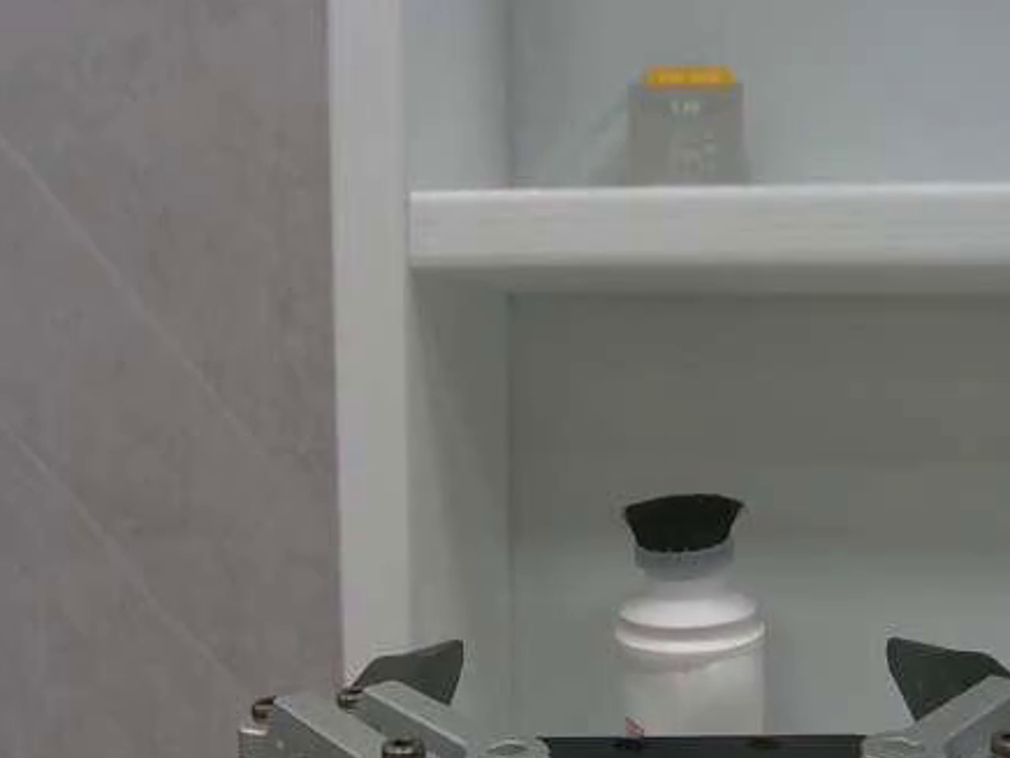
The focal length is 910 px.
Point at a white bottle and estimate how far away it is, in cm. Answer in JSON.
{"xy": [689, 638], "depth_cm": 22.7}
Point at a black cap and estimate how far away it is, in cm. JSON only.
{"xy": [679, 522], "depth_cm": 23.2}
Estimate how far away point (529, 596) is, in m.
0.301
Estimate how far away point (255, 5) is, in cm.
30.1
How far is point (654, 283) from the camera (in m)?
0.244
